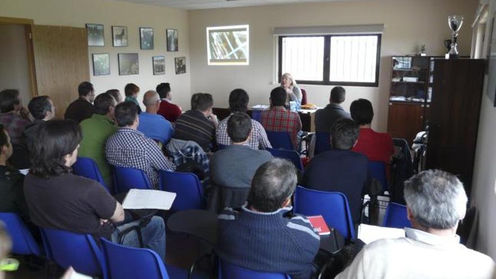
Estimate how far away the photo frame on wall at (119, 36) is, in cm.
742.6
